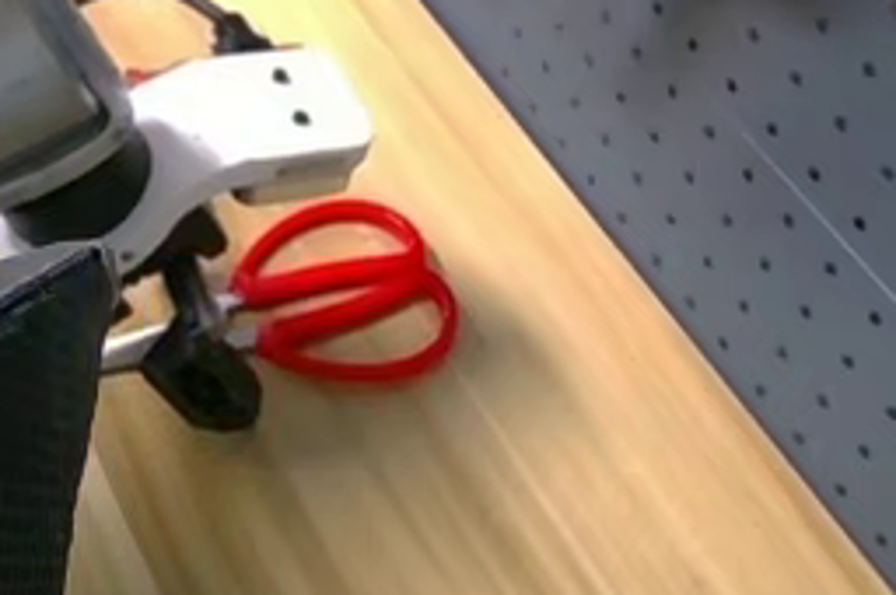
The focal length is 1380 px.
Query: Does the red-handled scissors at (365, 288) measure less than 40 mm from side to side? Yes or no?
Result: no
